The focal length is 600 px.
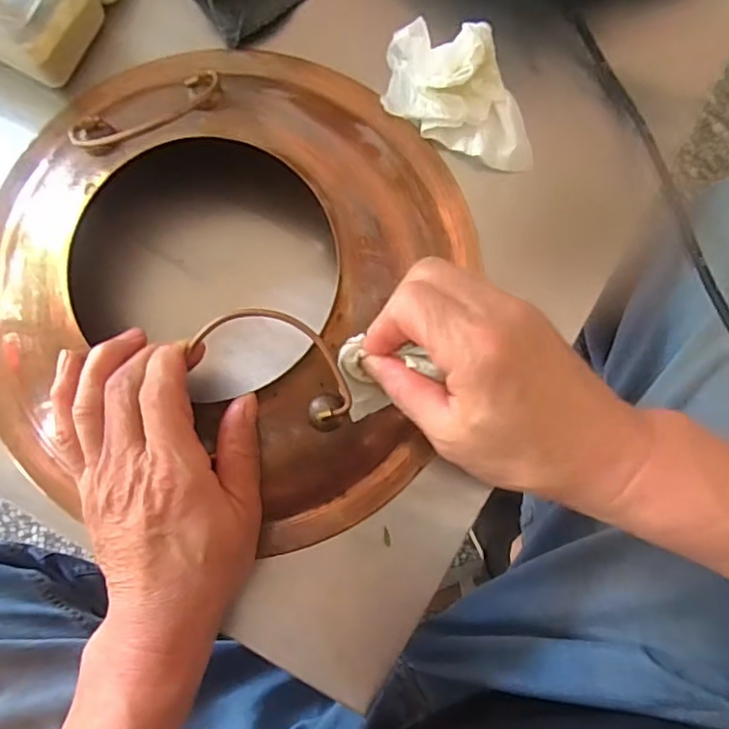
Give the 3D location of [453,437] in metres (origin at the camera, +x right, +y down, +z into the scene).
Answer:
(0.039, 0.034, 0.262)

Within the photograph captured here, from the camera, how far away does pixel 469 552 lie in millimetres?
748

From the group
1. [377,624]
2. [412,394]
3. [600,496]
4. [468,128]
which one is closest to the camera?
[600,496]

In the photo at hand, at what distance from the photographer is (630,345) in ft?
1.307

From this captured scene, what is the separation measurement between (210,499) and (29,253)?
175 mm

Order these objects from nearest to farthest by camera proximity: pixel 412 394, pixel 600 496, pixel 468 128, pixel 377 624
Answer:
pixel 600 496
pixel 412 394
pixel 377 624
pixel 468 128

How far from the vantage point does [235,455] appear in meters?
0.278

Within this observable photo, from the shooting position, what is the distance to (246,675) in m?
0.388

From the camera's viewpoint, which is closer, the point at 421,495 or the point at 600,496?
the point at 600,496

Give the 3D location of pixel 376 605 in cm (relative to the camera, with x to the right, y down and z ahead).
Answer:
(0.6, 13.4, 31.6)

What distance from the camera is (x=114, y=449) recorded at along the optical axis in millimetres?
267

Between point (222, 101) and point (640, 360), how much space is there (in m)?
0.291

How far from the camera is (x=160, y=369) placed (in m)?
0.271

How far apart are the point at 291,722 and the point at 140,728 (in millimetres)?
159

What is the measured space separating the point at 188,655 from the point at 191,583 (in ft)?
0.123

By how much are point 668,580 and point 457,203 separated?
26.2 cm

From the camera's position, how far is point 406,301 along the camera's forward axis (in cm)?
26.0

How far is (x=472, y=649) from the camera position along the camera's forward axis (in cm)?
37.0

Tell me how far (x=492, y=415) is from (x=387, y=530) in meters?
0.112

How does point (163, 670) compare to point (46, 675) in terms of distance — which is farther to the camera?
point (46, 675)

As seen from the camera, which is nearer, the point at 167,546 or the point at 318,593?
the point at 167,546

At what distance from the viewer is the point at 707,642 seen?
34.3cm

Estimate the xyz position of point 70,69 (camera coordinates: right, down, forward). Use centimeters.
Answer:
(-17.7, -17.4, 37.2)
